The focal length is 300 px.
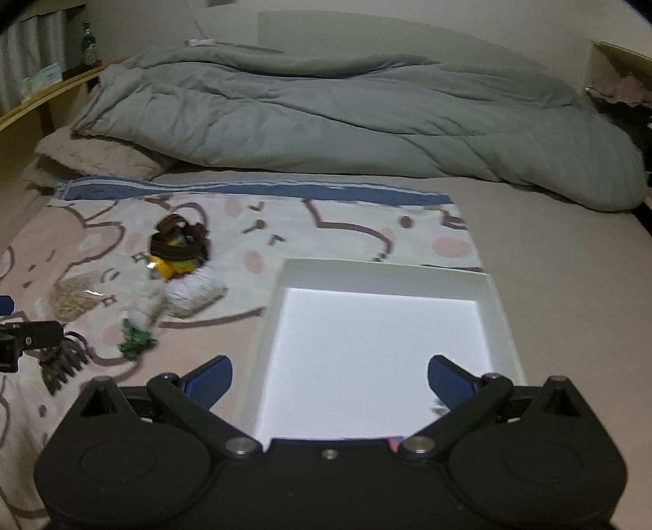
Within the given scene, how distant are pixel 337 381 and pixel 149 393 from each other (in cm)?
25.9

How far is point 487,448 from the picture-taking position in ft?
0.164

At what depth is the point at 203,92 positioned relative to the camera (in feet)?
2.128

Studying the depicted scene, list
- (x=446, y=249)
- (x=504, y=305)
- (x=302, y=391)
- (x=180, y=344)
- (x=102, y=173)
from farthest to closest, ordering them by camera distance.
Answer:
(x=102, y=173)
(x=446, y=249)
(x=504, y=305)
(x=180, y=344)
(x=302, y=391)

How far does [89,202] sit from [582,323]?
3.393ft

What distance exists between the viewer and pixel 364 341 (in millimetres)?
353

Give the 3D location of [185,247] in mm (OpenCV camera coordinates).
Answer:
(-206, -51, 391)

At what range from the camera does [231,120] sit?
2.063 ft

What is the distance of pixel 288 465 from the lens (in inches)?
1.99

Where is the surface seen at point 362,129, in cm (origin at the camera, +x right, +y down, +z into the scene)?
(6.8, -35.0, 63.1)

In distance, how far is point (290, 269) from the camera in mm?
387

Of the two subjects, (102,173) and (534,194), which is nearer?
(102,173)

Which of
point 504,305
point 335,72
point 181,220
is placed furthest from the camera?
point 335,72

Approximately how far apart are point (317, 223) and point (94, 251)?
1.412ft

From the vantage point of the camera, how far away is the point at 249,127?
627mm

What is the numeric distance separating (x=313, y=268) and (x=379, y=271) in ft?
0.276

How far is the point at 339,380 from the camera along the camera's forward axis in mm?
316

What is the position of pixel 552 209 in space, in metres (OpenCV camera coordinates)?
(0.576, -0.192, 0.626)

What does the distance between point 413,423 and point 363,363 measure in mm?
88

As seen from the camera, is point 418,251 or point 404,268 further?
point 418,251

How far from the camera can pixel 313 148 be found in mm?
629

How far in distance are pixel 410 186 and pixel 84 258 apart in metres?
0.686
